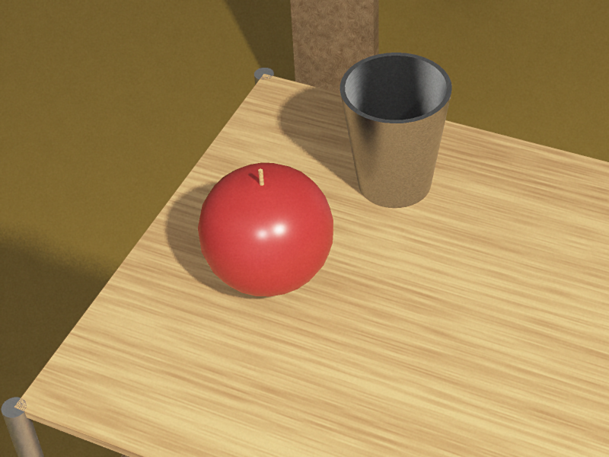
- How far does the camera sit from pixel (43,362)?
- 2.24 m
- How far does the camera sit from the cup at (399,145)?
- 0.72 m
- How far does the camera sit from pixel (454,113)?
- 2.67 m
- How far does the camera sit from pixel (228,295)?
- 0.73 m
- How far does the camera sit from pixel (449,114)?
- 2.66 m
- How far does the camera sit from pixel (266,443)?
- 0.65 m
